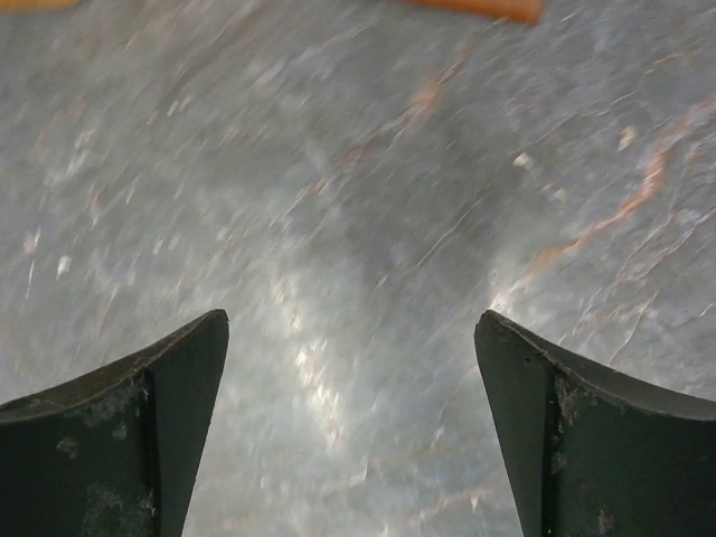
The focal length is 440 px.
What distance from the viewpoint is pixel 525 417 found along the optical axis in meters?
0.108

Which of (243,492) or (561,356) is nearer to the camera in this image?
(561,356)

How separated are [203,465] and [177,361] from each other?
196mm

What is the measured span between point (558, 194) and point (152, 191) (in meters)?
0.216

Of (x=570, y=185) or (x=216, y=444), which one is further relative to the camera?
(x=216, y=444)

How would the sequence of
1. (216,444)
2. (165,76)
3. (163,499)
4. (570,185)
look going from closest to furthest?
(163,499), (570,185), (165,76), (216,444)

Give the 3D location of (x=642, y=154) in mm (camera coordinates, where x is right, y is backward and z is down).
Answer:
(135, -204, -54)

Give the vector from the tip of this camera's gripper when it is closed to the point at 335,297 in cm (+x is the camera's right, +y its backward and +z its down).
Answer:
(-0.9, -8.9, -0.3)

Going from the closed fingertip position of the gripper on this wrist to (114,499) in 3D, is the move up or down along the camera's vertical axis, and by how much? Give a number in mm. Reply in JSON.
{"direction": "down", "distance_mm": 24}

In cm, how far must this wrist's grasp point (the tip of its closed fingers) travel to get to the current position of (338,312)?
9.0

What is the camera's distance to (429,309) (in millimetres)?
231

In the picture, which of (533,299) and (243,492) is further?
(243,492)

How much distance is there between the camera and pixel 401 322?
23.5 cm

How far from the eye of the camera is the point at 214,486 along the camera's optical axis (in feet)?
0.885

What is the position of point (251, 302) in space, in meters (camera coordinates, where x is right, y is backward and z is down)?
(-0.059, -0.246, 0.018)

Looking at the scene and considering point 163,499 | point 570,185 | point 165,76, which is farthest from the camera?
point 165,76

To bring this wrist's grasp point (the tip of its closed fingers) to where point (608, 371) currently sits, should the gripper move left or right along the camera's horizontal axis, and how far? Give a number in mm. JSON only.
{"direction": "right", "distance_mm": 55}

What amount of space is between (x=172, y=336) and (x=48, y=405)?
0.045 m

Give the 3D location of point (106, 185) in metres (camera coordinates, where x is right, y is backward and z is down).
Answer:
(-0.142, -0.249, -0.049)

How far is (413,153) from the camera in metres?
0.220

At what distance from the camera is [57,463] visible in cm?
6.4

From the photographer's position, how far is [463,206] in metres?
0.220

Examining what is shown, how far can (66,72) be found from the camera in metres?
0.242

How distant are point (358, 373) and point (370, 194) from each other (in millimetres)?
98

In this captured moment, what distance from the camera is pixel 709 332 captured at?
212 millimetres

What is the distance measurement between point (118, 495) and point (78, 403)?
2.0cm

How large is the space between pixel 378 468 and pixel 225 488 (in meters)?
0.098
